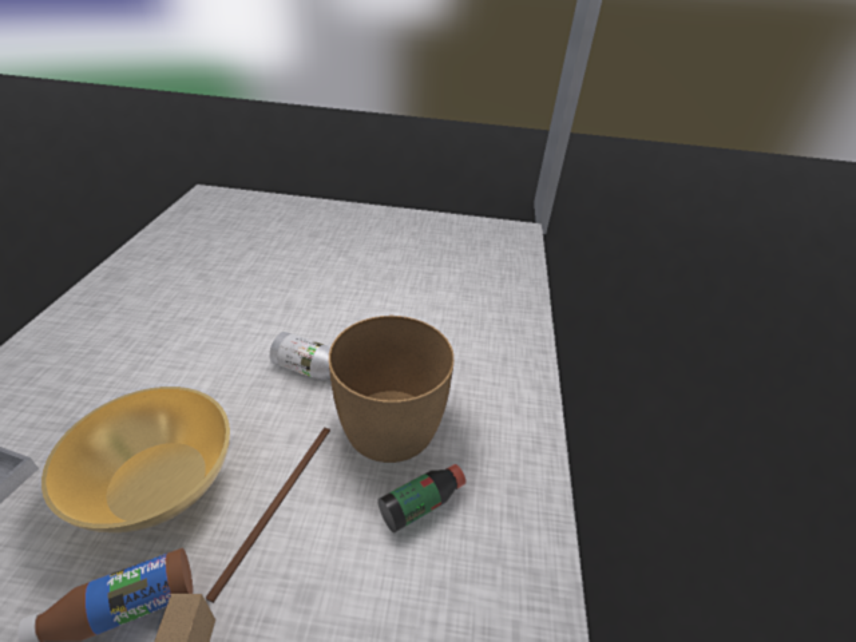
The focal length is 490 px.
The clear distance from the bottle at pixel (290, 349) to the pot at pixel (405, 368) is 1.2 in.
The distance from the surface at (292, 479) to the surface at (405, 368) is 9.1 in.
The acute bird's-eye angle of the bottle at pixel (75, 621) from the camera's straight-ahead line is 62 deg.
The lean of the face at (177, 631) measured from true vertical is 90 deg.
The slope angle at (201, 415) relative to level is 62 deg.
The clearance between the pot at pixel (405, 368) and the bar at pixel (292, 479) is 0.8 in.
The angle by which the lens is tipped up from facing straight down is 51 deg.
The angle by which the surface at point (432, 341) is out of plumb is 1 deg.
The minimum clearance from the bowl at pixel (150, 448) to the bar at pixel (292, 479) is 2.9 in.
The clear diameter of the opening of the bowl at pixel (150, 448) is 7.7 in.
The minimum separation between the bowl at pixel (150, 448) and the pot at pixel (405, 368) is 5.4 in.
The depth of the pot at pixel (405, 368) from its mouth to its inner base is 5.7 in.
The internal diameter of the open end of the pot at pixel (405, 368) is 6.4 in.
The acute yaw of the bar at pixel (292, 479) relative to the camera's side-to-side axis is 69 deg.
